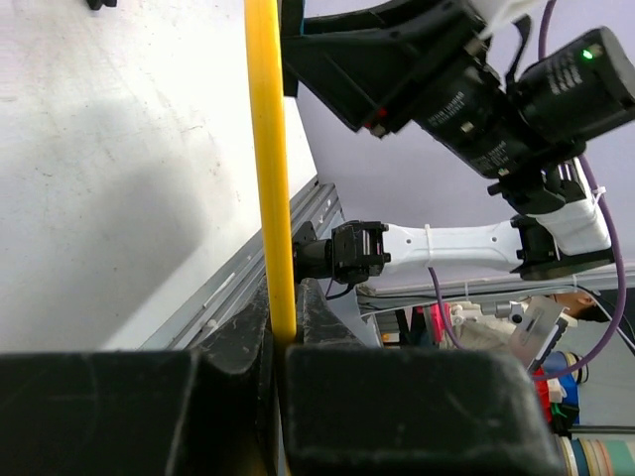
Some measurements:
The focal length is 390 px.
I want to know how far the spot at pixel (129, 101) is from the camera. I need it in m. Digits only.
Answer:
0.362
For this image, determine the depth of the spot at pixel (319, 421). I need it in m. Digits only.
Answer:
0.032
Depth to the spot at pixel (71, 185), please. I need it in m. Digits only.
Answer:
0.295
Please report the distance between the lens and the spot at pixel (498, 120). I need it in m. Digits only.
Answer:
0.277
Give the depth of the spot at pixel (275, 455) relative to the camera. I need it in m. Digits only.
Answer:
0.100
